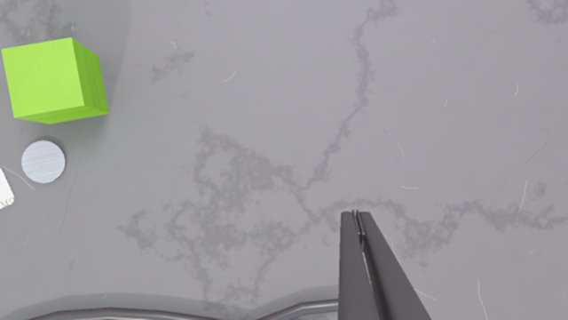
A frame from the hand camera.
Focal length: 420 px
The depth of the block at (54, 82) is 7.7 in.
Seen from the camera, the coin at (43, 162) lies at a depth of 8.8 in.
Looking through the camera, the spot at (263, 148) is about 9.1 in away.
